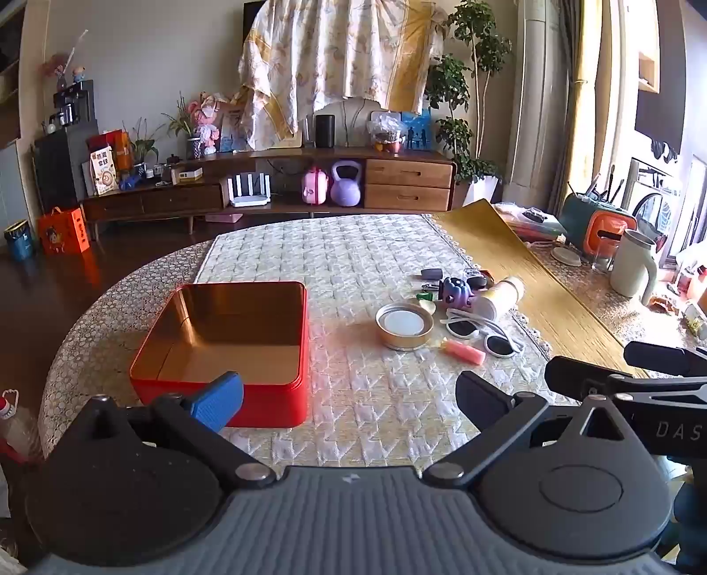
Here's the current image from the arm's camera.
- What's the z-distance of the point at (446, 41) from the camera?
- 4.9 feet
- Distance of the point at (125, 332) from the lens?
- 1.4 feet
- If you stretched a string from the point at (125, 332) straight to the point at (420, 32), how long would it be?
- 6.9 feet
